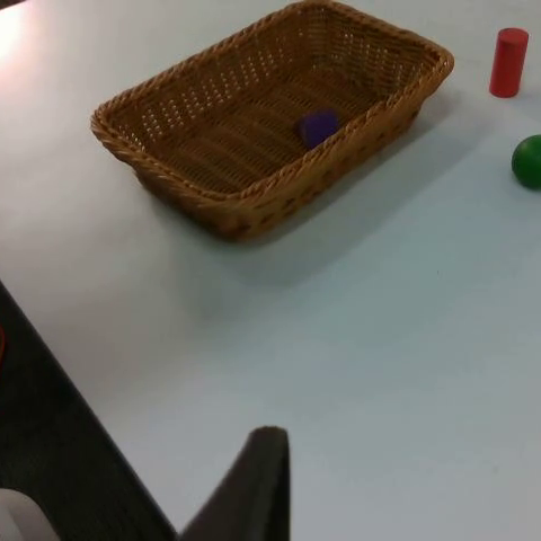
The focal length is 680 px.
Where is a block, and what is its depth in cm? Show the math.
Position in the image: (316, 126)
Opposite edges: (302, 137), (335, 114)
Span in pixels = √((335 − 302)² + (137 − 114)²) = 40 px
Real span ≈ 3.8 cm
Distance = focal length × real span / span in pixels = 680 × 3.8 / 40 = 64.6 cm
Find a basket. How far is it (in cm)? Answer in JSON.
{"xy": [334, 148], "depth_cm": 54.8}
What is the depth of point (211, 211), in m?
0.515
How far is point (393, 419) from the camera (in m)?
0.446
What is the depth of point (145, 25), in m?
0.821
